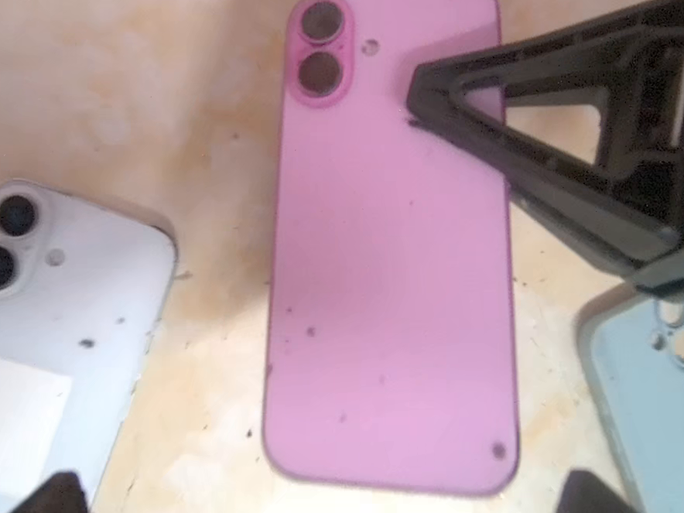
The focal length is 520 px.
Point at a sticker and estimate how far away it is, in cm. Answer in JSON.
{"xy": [18, 398], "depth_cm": 18.4}
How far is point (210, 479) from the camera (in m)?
0.201
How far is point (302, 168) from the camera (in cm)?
16.4
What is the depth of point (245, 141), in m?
0.219
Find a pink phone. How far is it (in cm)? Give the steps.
Pixel: (390, 372)
Opposite edges: (275, 237), (508, 237)
Span in pixels = 508 - 275 = 233 px
Actual span ≈ 6.8 cm
Distance = focal length * actual span / span in pixels = 520 * 6.8 / 233 = 15.2 cm
